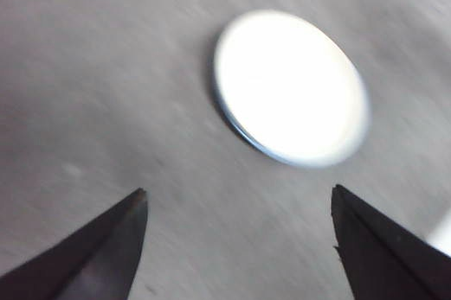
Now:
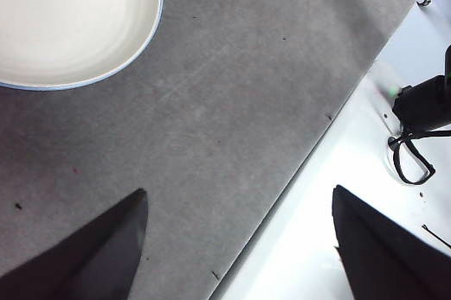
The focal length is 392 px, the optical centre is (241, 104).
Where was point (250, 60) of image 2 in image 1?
[349, 181]
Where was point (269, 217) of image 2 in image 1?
out of view
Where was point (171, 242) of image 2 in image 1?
out of view
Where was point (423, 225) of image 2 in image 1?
out of view
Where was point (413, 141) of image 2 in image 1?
out of view
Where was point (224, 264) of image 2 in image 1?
out of view
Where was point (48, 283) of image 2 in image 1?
on the gripper
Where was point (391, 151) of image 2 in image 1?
out of view
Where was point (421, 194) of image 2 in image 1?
out of view
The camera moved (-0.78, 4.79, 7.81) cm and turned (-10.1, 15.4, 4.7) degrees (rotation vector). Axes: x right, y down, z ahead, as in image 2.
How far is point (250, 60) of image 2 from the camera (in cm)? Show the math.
Match in image 1: (349, 181)
Lens distortion: small
Without the rotation = (349, 181) rotated by (10.1, -15.4, -4.7) degrees = (243, 105)
Shift in y = 105 - 60 = 45 px
Pixels from centre = 105 - 104 = 1 px
Depth = (focal length * move down - pixels from centre * move ahead) / shift = (392 * 4.79 - 1 * 7.81) / 45 = (1877.68 - 7.81) / 45 = 1869.87 / 45 = 41.6 cm
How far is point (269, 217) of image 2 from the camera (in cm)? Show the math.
Match in image 1: out of view, so can't triangulate
Depth ~ 37.2 cm
